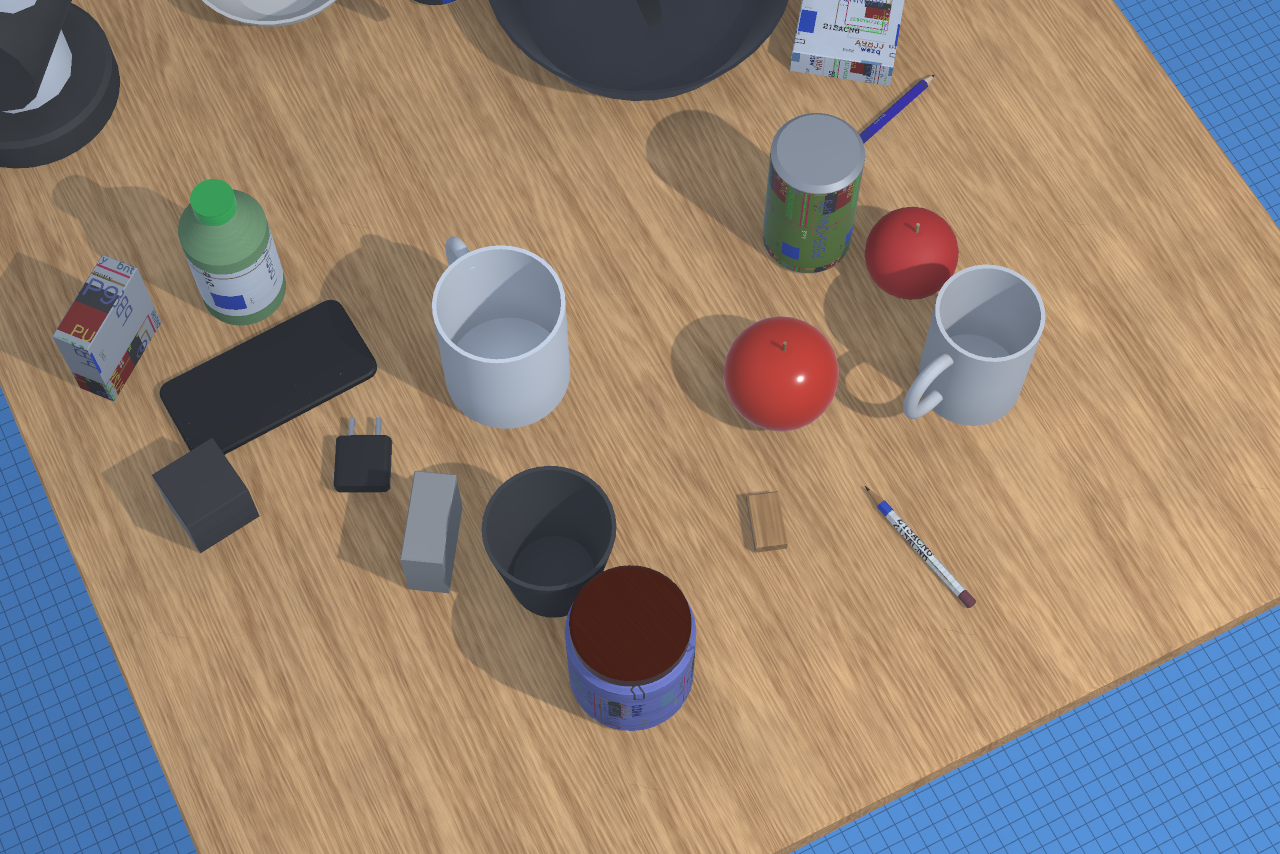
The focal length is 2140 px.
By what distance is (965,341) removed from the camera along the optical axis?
1561 mm

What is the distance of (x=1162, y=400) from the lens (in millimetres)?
1545

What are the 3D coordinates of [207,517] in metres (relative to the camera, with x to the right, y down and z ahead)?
(-0.294, 0.062, 1.459)

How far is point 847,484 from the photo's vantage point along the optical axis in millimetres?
1518

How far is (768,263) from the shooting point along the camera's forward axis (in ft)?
5.23

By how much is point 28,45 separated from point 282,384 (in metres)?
0.30

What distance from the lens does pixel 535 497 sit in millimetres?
1452

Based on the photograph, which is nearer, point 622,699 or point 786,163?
point 622,699

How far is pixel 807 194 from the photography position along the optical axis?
148.4cm

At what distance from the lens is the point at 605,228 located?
1606mm

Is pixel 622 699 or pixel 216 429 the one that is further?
pixel 216 429

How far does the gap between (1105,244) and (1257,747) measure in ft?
2.40

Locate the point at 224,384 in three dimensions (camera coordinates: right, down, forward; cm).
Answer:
(-29.9, -3.1, 154.3)

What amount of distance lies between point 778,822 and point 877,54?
59.7 centimetres

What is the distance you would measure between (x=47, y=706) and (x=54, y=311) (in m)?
0.68

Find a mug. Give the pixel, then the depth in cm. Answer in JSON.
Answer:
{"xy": [501, 324], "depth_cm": 156.7}

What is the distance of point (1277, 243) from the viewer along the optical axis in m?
1.60

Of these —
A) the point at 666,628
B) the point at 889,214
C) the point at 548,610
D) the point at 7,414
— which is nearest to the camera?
the point at 666,628
